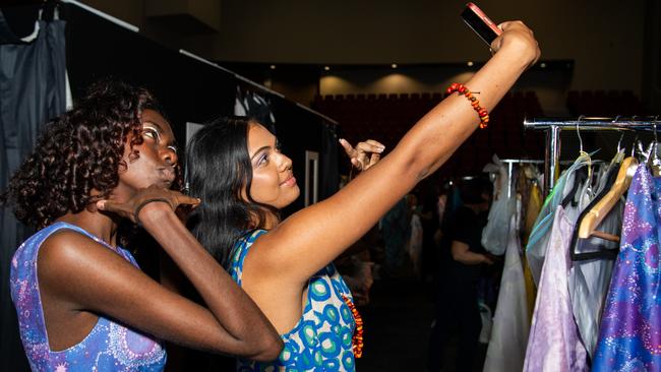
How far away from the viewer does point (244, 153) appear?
4.22ft

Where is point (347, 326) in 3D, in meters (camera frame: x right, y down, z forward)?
(0.04, 0.31, 1.17)

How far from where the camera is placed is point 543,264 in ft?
4.51

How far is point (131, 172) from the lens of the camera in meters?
1.01

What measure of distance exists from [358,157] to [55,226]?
772 mm

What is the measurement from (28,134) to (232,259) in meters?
1.20

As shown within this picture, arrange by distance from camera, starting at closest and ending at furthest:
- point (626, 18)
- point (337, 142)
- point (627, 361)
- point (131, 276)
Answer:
point (131, 276) < point (627, 361) < point (337, 142) < point (626, 18)

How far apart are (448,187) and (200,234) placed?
263 inches

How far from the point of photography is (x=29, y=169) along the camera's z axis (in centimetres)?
104

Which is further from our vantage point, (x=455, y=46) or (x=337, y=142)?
(x=455, y=46)

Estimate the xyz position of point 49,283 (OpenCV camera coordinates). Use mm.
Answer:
(-473, 164, 909)

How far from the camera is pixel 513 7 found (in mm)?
11984

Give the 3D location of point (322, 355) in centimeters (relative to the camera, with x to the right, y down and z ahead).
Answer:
(-2, 35, 111)

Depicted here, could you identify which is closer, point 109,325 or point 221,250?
point 109,325

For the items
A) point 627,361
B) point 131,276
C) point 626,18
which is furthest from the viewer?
point 626,18

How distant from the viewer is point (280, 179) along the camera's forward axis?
1328 millimetres

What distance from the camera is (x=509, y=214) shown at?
3.92 metres

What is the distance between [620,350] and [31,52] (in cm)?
203

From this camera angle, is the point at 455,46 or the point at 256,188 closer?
the point at 256,188

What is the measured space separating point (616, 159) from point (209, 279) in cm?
111

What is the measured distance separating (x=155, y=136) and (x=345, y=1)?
41.2 feet

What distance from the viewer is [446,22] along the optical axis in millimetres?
12547

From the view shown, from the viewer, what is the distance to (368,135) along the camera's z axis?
12.7 m
